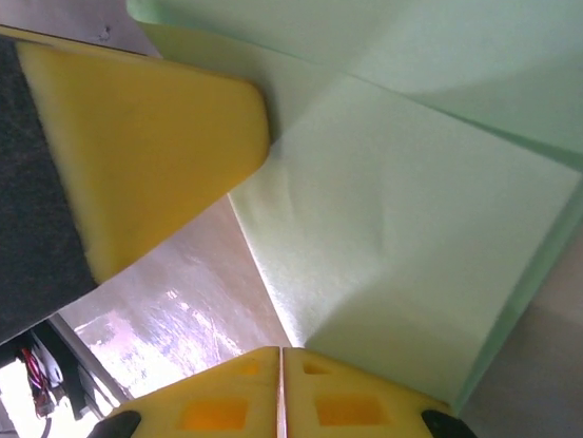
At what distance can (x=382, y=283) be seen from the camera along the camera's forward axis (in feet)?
0.250

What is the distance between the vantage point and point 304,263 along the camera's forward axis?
89 millimetres

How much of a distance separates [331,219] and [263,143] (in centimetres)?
1.9

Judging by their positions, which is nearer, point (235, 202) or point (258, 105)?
point (258, 105)

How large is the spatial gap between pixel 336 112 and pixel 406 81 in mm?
14

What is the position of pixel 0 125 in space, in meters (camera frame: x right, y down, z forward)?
(-0.038, -0.012, 0.052)

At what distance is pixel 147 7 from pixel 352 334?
0.286 feet

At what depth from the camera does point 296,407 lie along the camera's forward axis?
0.066m

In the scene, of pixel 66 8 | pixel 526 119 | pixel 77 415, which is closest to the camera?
pixel 526 119

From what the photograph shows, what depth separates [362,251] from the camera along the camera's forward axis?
77 millimetres

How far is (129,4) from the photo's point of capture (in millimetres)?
99

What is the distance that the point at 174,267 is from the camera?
130 millimetres

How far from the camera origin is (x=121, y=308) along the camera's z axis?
0.574 ft

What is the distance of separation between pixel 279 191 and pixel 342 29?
34mm

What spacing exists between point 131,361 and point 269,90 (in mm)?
160

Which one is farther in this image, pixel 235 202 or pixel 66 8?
pixel 66 8

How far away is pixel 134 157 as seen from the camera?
0.059 meters

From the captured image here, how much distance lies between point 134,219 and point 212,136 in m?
0.018

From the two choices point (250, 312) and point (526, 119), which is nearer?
point (526, 119)

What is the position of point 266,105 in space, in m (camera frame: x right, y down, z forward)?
(-0.005, -0.022, 0.081)

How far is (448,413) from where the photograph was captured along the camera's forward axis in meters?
0.069

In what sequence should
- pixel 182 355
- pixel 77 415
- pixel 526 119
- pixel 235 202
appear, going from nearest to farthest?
1. pixel 526 119
2. pixel 235 202
3. pixel 182 355
4. pixel 77 415

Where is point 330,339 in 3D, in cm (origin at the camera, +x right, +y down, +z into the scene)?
(0.8, 2.6, 9.1)
